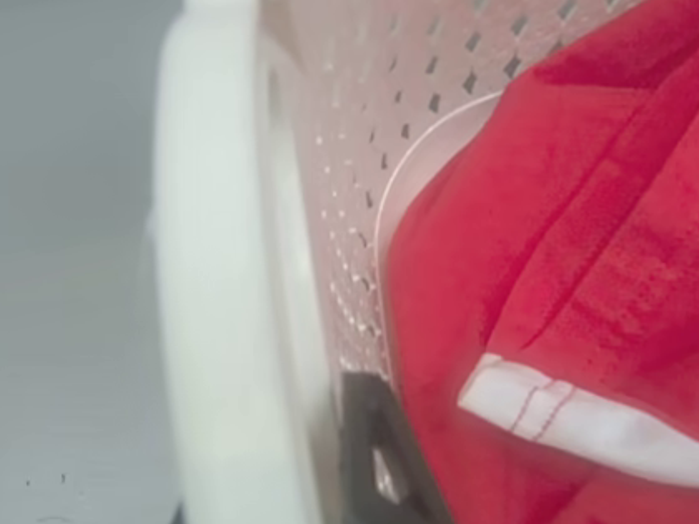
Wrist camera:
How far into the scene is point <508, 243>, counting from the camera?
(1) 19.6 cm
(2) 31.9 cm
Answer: 1
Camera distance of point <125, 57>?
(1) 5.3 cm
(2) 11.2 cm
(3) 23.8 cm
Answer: 3
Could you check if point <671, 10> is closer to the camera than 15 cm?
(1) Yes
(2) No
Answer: 2
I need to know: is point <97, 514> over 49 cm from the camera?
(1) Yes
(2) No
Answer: 2
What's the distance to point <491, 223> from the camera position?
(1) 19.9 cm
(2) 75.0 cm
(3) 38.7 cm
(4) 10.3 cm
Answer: 1
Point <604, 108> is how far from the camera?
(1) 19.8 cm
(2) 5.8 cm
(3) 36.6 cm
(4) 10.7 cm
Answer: 1
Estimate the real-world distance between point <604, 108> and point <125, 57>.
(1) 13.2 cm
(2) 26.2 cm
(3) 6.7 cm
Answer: 1
